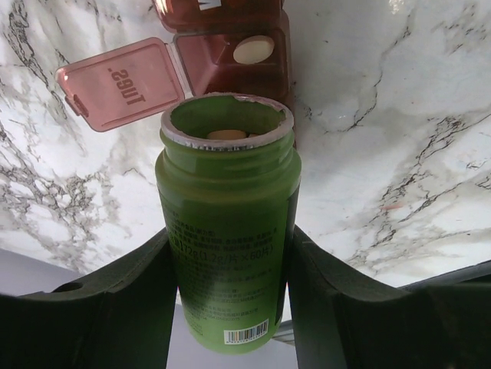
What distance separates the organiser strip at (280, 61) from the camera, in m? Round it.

That's 0.11 meters.

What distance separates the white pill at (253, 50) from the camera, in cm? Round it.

Somewhere near 11 centimeters.

